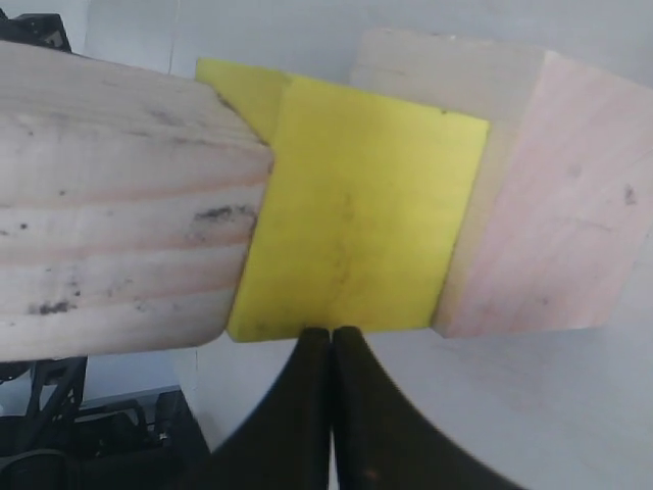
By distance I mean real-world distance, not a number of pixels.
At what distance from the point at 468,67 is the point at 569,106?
28mm

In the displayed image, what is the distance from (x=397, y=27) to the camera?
11.56 inches

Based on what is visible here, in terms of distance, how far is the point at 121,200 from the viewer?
90 millimetres

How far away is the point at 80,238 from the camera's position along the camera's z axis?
3.49 inches

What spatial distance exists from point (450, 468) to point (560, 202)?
0.319 feet

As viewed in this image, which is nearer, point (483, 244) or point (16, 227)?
point (16, 227)

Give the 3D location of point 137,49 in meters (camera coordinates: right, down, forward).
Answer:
(-0.350, -0.328, 0.946)

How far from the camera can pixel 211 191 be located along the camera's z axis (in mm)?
97

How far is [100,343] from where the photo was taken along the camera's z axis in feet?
0.320

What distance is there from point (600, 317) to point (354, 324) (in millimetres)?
96

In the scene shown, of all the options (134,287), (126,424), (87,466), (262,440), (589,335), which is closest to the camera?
(262,440)

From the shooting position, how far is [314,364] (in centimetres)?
9.6

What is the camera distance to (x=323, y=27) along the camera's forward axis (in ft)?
1.200

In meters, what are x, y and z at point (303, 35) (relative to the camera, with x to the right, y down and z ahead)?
(-0.016, -0.148, 0.393)

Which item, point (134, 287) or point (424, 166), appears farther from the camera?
point (424, 166)

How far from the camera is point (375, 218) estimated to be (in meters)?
0.118

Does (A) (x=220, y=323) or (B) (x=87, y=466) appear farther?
(B) (x=87, y=466)

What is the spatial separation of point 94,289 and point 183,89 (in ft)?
0.171

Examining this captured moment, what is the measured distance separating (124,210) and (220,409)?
0.451m

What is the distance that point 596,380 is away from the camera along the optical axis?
0.183m

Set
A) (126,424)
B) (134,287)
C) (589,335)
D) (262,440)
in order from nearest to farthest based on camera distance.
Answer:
(262,440) < (134,287) < (589,335) < (126,424)

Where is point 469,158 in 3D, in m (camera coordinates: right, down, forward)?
(0.037, -0.017, 0.128)

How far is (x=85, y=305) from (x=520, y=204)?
0.104m
